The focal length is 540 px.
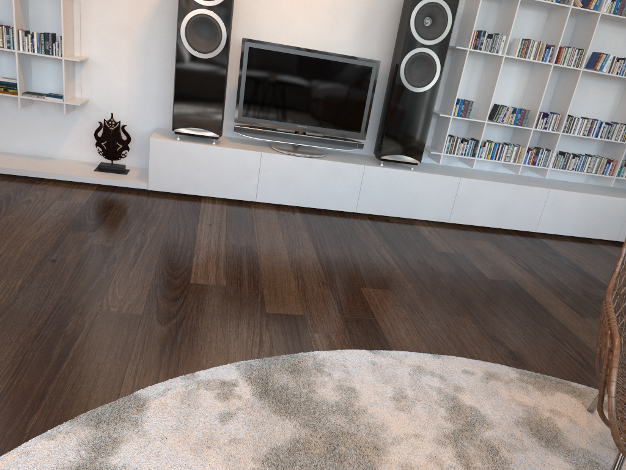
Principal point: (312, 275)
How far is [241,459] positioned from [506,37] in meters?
3.05

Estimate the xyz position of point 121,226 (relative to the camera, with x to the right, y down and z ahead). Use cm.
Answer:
(-94, -24, 267)

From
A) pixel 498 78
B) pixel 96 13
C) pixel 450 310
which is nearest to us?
pixel 450 310

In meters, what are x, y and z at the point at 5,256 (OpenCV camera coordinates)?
(-1.24, -0.08, 2.18)

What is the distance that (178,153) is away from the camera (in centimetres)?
315

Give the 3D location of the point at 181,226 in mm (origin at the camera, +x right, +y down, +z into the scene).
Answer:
(-681, -257, 2807)

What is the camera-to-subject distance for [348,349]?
6.29 ft

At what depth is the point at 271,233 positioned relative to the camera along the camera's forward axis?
115 inches

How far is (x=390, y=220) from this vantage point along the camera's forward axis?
3497 millimetres

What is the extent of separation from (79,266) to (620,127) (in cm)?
348

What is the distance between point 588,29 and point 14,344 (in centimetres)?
360

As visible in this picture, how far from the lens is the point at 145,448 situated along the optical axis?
1.33 metres

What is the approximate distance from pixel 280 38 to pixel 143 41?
0.81 m

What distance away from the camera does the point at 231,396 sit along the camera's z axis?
1567 mm

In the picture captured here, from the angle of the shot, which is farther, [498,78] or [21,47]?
[498,78]

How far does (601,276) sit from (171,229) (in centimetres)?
243

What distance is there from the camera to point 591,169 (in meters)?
3.75

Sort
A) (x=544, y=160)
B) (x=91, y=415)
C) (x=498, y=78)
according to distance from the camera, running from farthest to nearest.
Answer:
(x=544, y=160) → (x=498, y=78) → (x=91, y=415)

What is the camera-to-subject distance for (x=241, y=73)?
3.16 meters

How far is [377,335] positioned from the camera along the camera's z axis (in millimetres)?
2065

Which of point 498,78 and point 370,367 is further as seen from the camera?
point 498,78

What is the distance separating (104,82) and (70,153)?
0.50m

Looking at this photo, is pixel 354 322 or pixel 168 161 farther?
pixel 168 161
